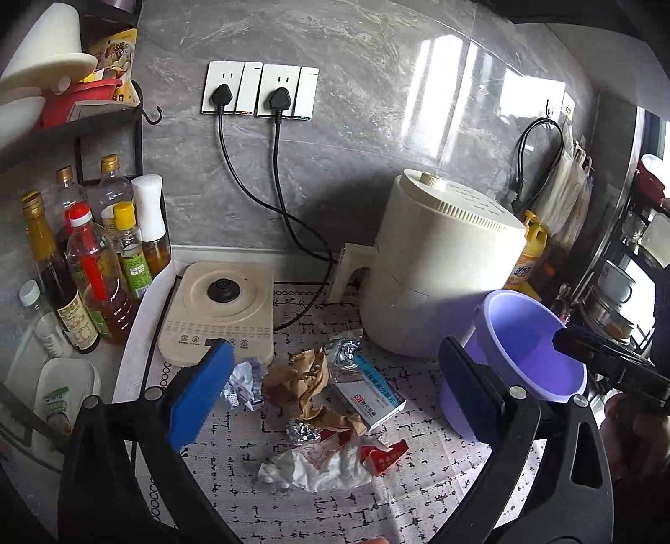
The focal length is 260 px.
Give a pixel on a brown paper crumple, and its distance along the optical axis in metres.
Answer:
(300, 379), 0.268 metres

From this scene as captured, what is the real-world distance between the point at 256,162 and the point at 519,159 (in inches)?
22.37

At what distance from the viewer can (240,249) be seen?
47.3 cm

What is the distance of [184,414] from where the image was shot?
0.212 ft

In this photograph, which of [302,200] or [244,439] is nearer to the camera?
[244,439]

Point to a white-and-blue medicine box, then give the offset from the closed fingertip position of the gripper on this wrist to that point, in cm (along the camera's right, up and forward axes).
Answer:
(369, 396), offset (4.5, -13.0, 17.1)

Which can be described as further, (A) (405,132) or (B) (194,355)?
(A) (405,132)

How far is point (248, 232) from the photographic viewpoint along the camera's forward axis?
457 mm

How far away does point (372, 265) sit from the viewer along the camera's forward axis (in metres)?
0.400

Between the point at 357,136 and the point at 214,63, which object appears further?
the point at 357,136

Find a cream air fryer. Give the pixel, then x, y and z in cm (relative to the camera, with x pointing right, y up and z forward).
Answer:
(436, 268), at (12.4, 0.0, 29.8)

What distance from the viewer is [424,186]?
1.002 feet

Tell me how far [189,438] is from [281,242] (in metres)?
0.436

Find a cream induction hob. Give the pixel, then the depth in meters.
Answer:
(222, 312), 0.366 meters

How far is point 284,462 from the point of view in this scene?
21.4cm

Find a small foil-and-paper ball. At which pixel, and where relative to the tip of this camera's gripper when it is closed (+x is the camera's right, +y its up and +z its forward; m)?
(245, 383), offset (-0.098, -0.092, 0.122)

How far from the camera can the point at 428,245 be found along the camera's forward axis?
290mm

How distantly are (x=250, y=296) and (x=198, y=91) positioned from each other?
351 millimetres

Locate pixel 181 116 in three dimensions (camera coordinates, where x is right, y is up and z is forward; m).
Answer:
(-0.244, 0.243, 0.306)

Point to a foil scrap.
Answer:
(341, 345)

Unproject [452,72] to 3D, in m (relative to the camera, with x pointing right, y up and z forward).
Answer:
(0.217, 0.359, 0.332)

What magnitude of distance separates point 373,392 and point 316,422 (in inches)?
3.77

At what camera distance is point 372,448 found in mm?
251
